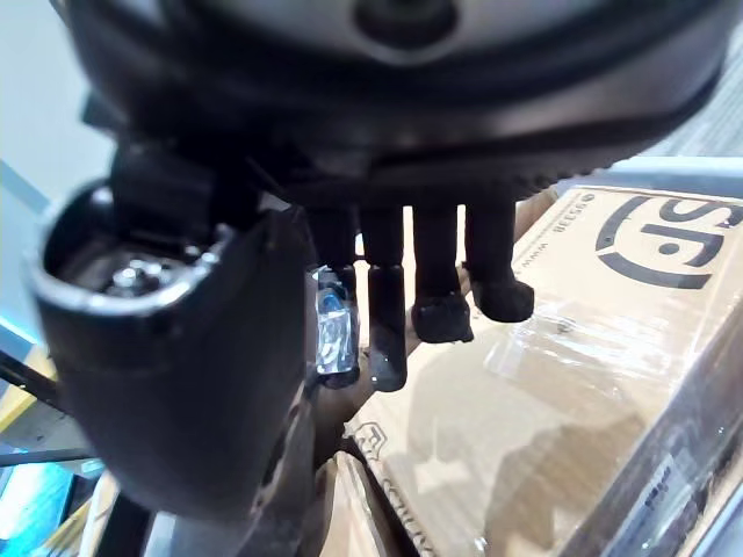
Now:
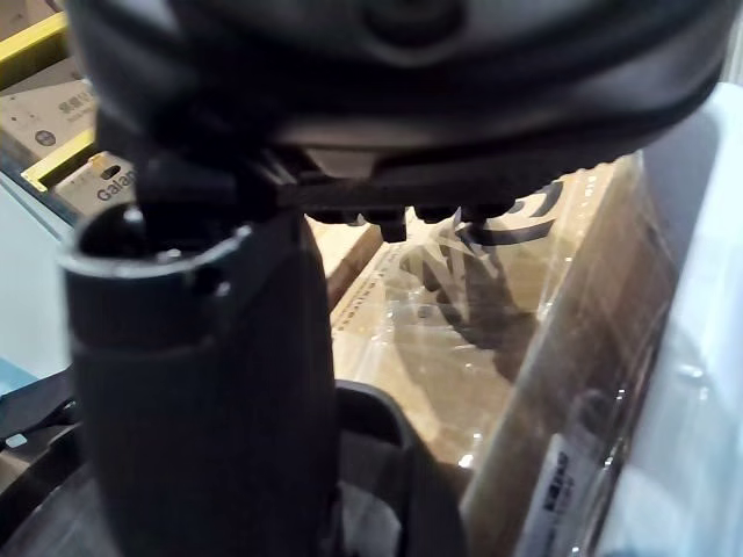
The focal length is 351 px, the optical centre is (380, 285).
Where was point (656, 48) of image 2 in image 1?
on the gripper
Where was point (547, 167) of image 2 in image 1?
on the gripper
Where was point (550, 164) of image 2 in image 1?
on the gripper
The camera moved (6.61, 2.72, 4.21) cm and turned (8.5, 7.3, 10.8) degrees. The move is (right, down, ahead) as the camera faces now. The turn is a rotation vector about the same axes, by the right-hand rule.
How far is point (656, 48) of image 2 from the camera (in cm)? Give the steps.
In image 1: it moves with the camera, so can't triangulate
Estimated depth ≈ 4.5 cm
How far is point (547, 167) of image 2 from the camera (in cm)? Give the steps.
In image 1: it moves with the camera, so can't triangulate
Estimated depth ≈ 6.2 cm
